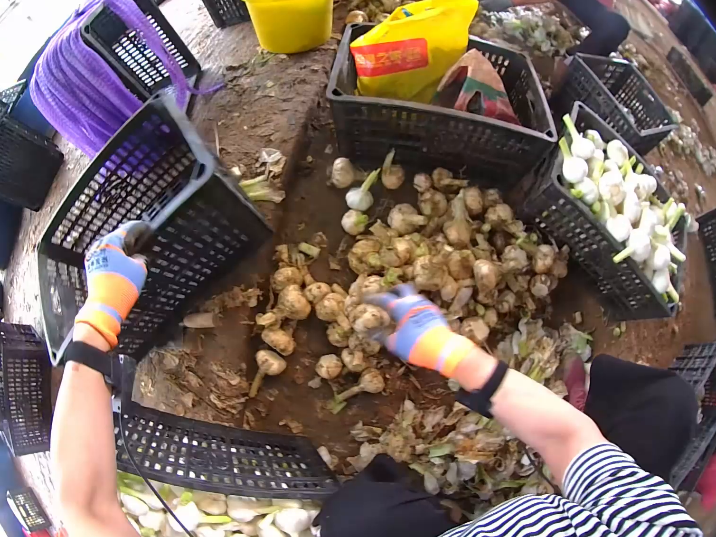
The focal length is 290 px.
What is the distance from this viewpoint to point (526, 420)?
273 millimetres

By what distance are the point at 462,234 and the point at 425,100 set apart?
0.285m

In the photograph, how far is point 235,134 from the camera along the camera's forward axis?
1.920ft

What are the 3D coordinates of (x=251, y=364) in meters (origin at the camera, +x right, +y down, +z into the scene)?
(-0.220, 0.197, 0.552)

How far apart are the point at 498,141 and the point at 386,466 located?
25.24 inches

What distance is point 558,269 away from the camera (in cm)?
54.5

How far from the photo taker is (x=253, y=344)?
0.566 meters

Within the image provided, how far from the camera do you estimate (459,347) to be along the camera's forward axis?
0.348 metres

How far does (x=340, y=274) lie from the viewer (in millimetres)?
617

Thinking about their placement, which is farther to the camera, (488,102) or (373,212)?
(373,212)

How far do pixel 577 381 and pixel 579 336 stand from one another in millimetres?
116

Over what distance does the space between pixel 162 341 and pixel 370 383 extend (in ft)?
1.443

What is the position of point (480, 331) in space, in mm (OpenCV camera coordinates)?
(238, 119, 523)

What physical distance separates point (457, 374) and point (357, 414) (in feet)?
1.080

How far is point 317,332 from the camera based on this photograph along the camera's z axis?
0.585 meters

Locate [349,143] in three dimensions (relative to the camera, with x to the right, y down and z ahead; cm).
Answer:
(-1.6, -26.9, 58.9)

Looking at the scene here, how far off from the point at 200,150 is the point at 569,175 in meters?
0.591

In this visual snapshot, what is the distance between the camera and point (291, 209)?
628 millimetres

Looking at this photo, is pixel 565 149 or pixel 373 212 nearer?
pixel 565 149

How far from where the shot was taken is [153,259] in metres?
0.328
